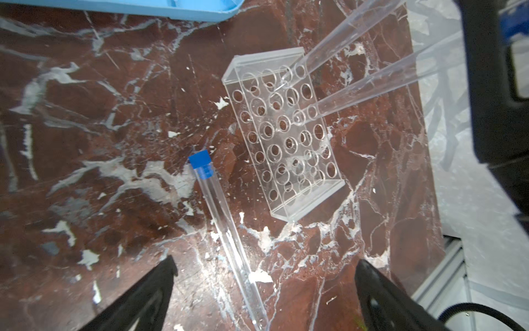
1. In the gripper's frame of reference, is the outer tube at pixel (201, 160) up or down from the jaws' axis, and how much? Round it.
Go 1 in up.
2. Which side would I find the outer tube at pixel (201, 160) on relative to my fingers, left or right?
I'm going with left.
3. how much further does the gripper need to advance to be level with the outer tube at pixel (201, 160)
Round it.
About 3 in.
